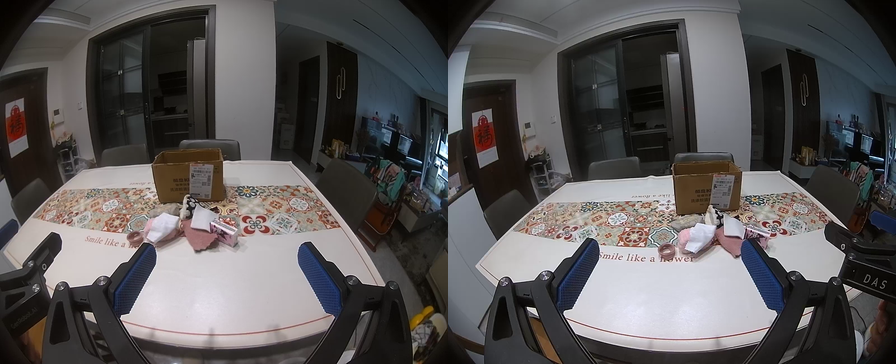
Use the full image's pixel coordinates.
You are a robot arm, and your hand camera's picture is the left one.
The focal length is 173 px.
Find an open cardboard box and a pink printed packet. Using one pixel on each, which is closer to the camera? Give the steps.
Open cardboard box: pixel (187, 179), depth ≈ 55.0 cm
Pink printed packet: pixel (224, 231), depth ≈ 40.8 cm
Compare the depths: 40.8 < 55.0
Closer to the camera: pink printed packet
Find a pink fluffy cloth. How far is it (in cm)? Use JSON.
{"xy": [202, 240], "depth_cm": 42.5}
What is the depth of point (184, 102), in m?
3.426
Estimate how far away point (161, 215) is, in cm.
44.0
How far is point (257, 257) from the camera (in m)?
0.397
